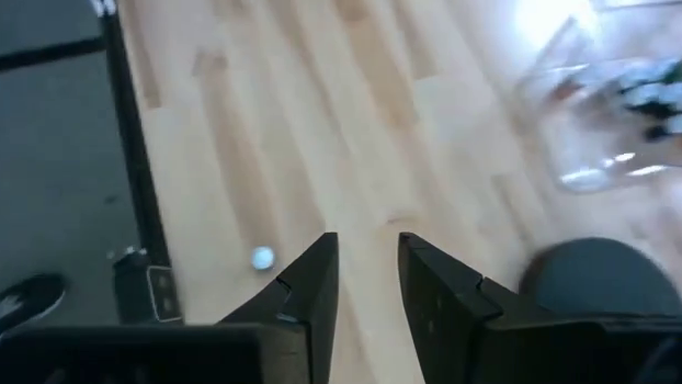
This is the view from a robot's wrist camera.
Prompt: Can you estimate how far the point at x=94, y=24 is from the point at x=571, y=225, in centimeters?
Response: 54.3

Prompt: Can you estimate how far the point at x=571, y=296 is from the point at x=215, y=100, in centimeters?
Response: 38.4

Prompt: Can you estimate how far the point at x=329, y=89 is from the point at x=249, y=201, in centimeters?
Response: 14.7

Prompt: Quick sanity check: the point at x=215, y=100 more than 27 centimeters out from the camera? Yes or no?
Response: Yes.

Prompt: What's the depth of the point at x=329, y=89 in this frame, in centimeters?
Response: 38.2

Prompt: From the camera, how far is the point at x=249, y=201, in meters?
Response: 0.337

